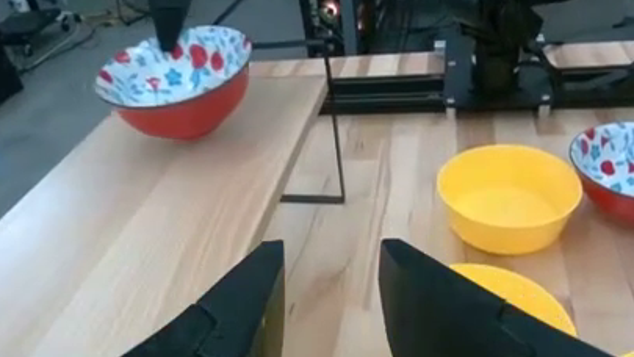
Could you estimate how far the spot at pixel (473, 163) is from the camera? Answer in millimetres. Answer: I'd estimate 504 millimetres.
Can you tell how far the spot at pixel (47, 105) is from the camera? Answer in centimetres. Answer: It's roughly 297.4 centimetres from the lens.
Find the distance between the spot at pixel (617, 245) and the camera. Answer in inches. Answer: Depth: 17.4 inches.
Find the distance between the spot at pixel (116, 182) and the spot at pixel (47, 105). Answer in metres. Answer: Approximately 3.031 metres.
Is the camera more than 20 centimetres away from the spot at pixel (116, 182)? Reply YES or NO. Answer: YES
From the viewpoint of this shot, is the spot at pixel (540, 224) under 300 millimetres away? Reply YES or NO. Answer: NO
